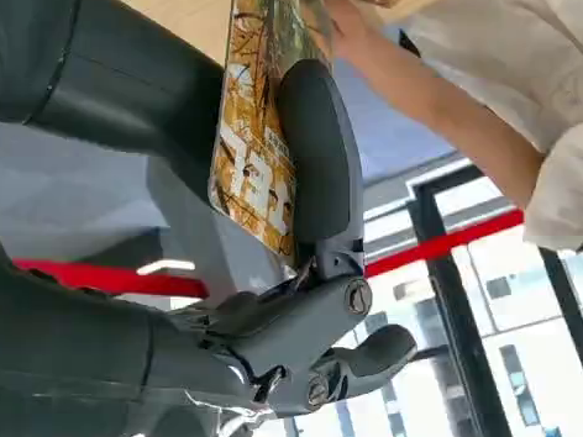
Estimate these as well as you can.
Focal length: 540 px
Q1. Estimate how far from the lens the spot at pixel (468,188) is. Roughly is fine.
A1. 3.4 m

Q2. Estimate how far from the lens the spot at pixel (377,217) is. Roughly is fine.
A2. 3.7 m

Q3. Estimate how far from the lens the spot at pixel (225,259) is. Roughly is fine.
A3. 1.3 m

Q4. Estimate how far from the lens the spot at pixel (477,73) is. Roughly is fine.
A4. 0.8 m

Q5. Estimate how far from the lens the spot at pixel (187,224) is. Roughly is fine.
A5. 1.4 m

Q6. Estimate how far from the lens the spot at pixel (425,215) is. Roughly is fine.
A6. 3.5 m

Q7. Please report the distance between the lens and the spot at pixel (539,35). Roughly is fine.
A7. 0.7 m

